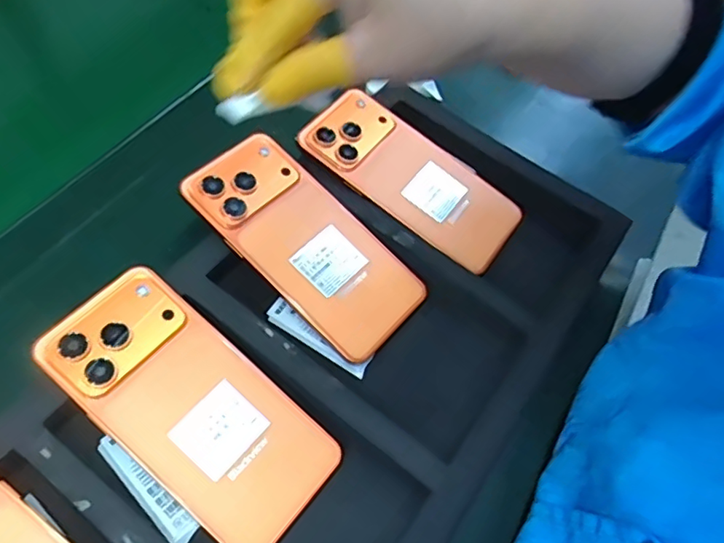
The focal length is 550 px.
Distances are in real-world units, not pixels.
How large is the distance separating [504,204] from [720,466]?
0.236 meters

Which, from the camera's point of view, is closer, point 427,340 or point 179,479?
point 179,479

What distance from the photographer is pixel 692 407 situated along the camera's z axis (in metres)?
0.225

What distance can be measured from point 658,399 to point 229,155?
0.930ft

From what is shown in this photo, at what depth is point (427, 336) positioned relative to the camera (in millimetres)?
355

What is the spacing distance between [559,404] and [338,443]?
0.449 ft

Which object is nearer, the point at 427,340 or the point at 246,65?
the point at 246,65

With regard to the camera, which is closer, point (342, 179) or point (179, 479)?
point (179, 479)

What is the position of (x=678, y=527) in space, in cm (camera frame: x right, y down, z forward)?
(12.2, 9.8, 21.3)

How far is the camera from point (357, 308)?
13.74 inches

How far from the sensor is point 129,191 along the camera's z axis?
0.386m

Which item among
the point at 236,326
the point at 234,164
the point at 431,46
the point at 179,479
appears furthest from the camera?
the point at 234,164

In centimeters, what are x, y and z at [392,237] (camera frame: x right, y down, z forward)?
(2.1, -2.3, 37.4)

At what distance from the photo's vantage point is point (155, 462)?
28.3cm

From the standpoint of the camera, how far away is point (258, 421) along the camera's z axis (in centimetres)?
30.4

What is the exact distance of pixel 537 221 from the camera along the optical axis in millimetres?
412

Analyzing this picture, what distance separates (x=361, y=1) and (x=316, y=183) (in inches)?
6.91

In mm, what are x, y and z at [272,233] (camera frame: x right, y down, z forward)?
(-58, -25, 355)

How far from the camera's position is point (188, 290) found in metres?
0.335

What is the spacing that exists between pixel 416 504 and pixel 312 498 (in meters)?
0.055

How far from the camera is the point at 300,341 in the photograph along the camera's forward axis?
0.349m

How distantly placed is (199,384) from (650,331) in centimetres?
23.3

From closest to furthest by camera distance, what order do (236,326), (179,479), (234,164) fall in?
(179,479) → (236,326) → (234,164)
